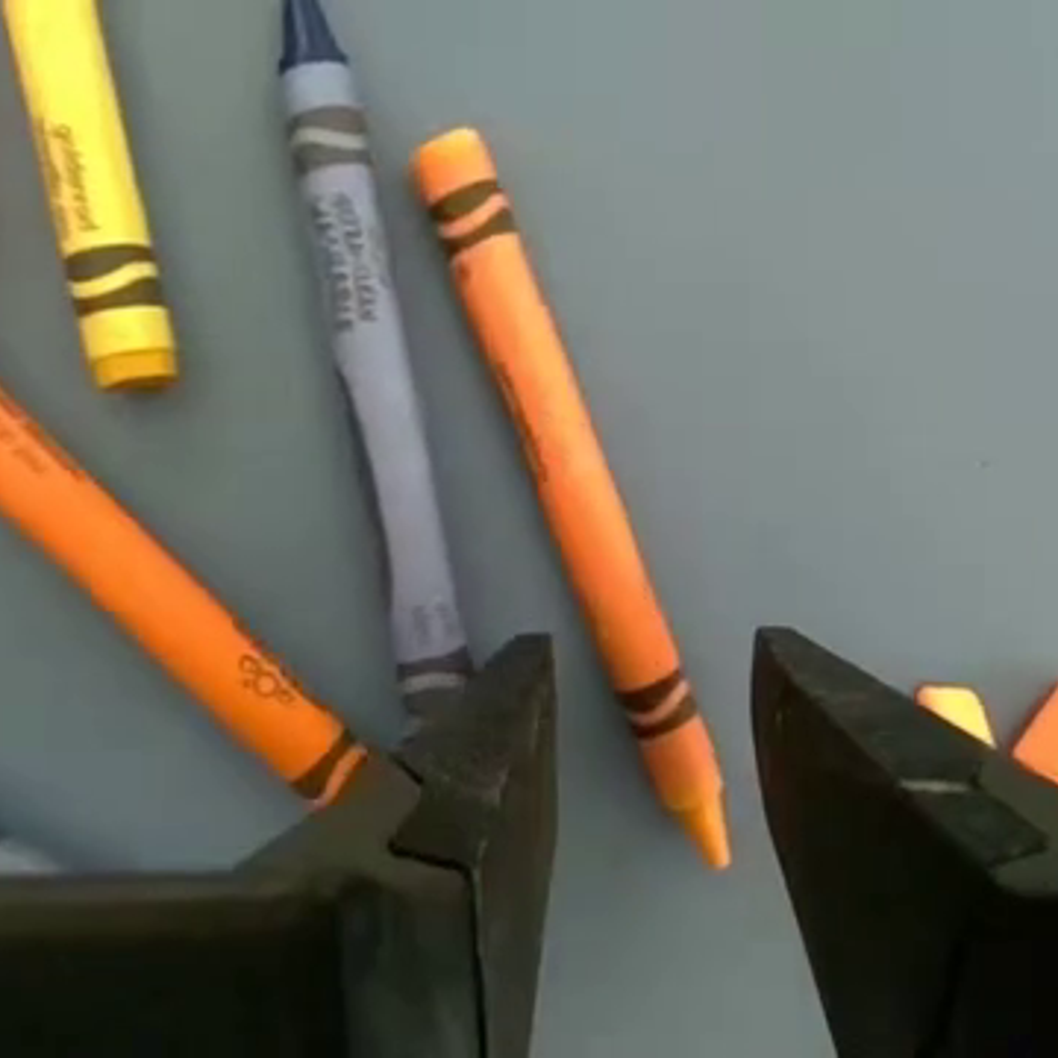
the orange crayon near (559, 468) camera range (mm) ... 110
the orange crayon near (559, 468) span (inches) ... 3.7
